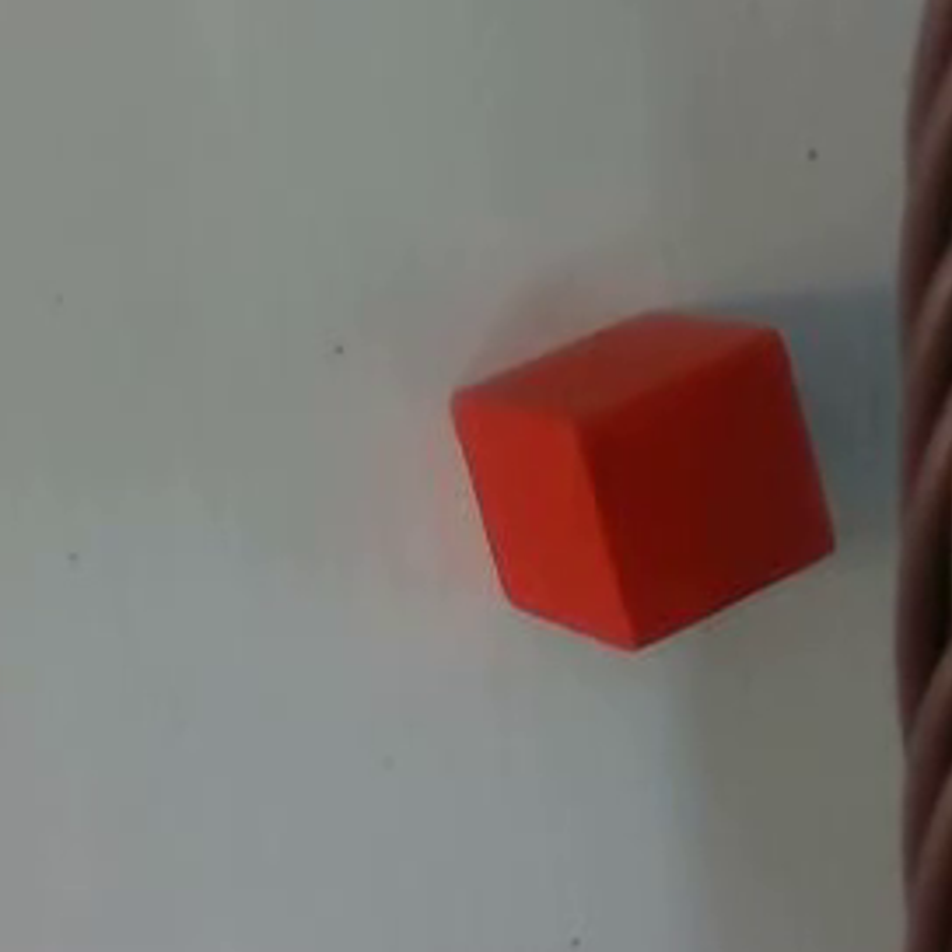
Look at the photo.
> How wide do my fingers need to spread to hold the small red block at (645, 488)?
Roughly 3.9 cm
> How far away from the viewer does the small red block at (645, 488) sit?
Roughly 23.7 cm
